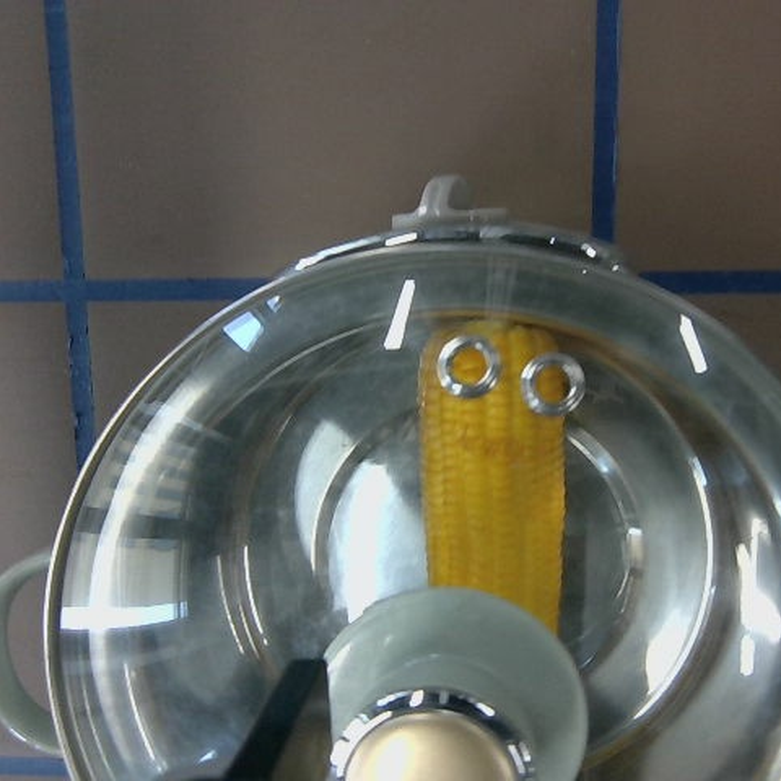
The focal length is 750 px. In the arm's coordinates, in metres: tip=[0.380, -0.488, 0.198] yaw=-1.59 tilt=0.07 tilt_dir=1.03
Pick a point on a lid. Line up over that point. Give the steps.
Lid: at (249, 503)
Going straight down, the gripper lands at: (552, 627)
Gap right in the picture ≈ -0.108 m
Gap up in the picture ≈ 0.013 m
Picture right, in the arm's axes = (cos(yaw), sin(yaw)) = (cos(-1.59), sin(-1.59)) = (-0.019, -1.000)
Picture up, in the arm's axes = (-sin(yaw), cos(yaw)) = (1.000, -0.019)
Move = gap right × picture right + gap up × picture up = -0.108 × (-0.019, -1.000) + 0.013 × (1.000, -0.019) = (0.015, 0.108) m
New position = tip + move = (0.380, -0.488) + (0.015, 0.108) = (0.395, -0.380) m
Distance to move = √(0.015² + 0.108²) = 0.109 m
Already lined up (within 0.02 m)? 0.109 ≥ 0.02, so no
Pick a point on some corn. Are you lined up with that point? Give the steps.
Corn: at (490, 454)
Going straight down, the gripper lands at: (552, 627)
Gap right in the picture ≈ -0.020 m
Gap up in the picture ≈ 0.033 m
Picture right, in the arm's axes = (cos(yaw), sin(yaw)) = (cos(-1.59), sin(-1.59)) = (-0.019, -1.000)
Picture up, in the arm's axes = (-sin(yaw), cos(yaw)) = (1.000, -0.019)
Move = gap right × picture right + gap up × picture up = -0.020 × (-0.019, -1.000) + 0.033 × (1.000, -0.019) = (0.033, 0.019) m
New position = tip + move = (0.380, -0.488) + (0.033, 0.019) = (0.413, -0.469) m
Distance to move = √(0.033² + 0.019²) = 0.038 m
Lined up (within 0.02 m)? 0.038 ≥ 0.02, so no
